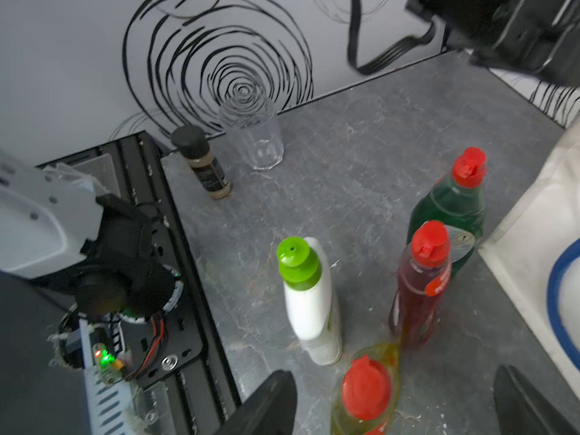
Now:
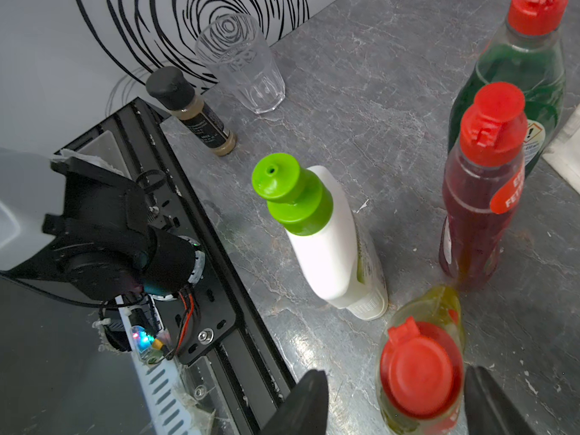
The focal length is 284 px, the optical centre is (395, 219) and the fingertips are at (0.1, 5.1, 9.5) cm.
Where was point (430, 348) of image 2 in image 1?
[376, 374]
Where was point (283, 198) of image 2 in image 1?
[295, 266]
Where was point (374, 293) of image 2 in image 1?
[334, 341]
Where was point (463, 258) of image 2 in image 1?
[406, 323]
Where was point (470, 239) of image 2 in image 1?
[411, 309]
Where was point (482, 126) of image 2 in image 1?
[423, 245]
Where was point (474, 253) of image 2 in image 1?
[413, 320]
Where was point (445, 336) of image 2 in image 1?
[385, 372]
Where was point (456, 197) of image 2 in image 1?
[405, 280]
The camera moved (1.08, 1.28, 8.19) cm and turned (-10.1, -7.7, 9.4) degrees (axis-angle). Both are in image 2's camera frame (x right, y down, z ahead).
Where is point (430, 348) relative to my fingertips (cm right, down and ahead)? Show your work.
Match in image 1: (376, 374)
Lens distortion: small, but non-square pixels can throw off triangulation
Depth by eye: about 9.2 cm
Right of the camera: about 1.2 cm
Down from the camera: about 3.9 cm
From the fingertips = (right, down, depth) - fingertips = (1.2, 3.9, 9.2) - (0.1, 5.1, 9.5) = (1.1, -1.2, -0.3) cm
Would the fingertips close on that exact spot? maybe
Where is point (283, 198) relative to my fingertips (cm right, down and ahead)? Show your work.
Match in image 1: (295, 266)
Lens distortion: small
Without the rotation = (295, 266) rotated by (10.1, 7.7, -9.4) degrees = (342, 227)
Shift in x = 342 - 283 = 59 px
Pixels from centre = 342 - 395 = -53 px
Depth = (focal length * move right - pixels from centre * move ahead) / shift = (284 * 1.08 - (-53) * 8.19) / 59 = (306.72 - (-434.07)) / 59 = 740.79 / 59 = 12.6 cm
Right of the camera = (x - centre x) * depth / focal length = (283 - 395) * 12.6 / 284 = -5.0 cm
Down from the camera = (y - centre y) * depth / focal length = (198 - 219) * 12.6 / 284 = -0.9 cm
From the fingertips = (right, down, depth) - fingertips = (-5.0, -0.9, 12.6) - (0.1, 5.1, 9.5) = (-5.1, -6.0, 3.1) cm
Would the fingertips close on that exact spot? no
